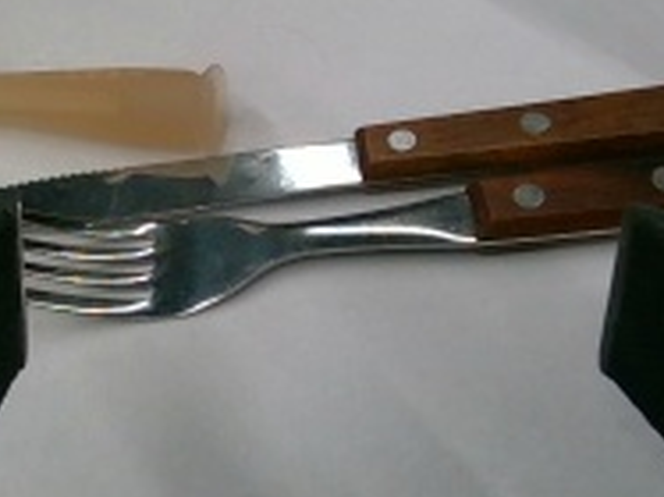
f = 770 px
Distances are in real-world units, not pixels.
What distance is there between the point at (548, 140) and the point at (136, 122)? Answer in a sentence.
Answer: Going straight from the point at (548, 140) to the point at (136, 122) covers 0.090 metres.
Which has the larger distance to the camera, the point at (229, 399) or the point at (651, 79)? Answer in a sentence.
Answer: Comparing how far the point at (229, 399) and the point at (651, 79) are from the camera, the farther is the point at (651, 79).
Which is farther from the spot the photo was taken from, the point at (246, 44) or the point at (427, 243)? Answer in a sentence.
Answer: Of the point at (246, 44) and the point at (427, 243), the one with the larger depth is the point at (246, 44).
Please tell me the depth of the point at (136, 122) as seen from the camera. Tell me briefly.
Answer: The depth at the point at (136, 122) is 0.173 metres.
